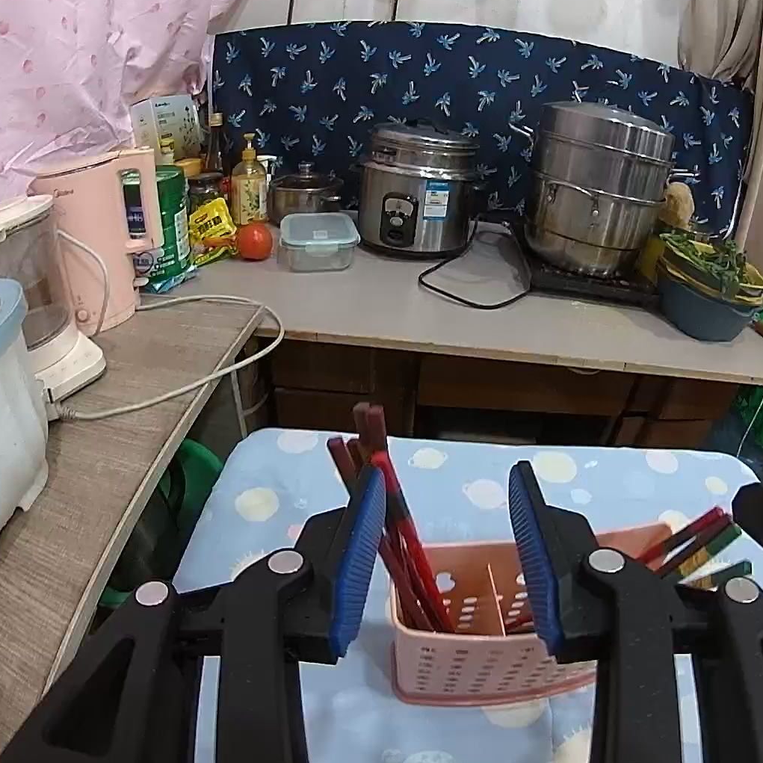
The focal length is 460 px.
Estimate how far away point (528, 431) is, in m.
0.971
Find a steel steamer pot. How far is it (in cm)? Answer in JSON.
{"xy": [599, 161], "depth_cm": 74.2}
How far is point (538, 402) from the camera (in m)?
0.865
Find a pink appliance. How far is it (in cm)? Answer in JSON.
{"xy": [89, 187], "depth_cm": 44.1}
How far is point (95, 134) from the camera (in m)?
0.594
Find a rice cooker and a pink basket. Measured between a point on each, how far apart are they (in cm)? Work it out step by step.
Rice cooker: at (421, 167), depth ~ 83.6 cm
Pink basket: at (474, 666), depth ~ 23.4 cm
Offset in the image plane ~ 55.4 cm
Depth offset = 83.6 - 23.4 = 60.2 cm
Total distance = sqrt(offset in the image plane**2 + depth offset**2) = sqrt(55.4**2 + 60.2**2) = 81.8 cm
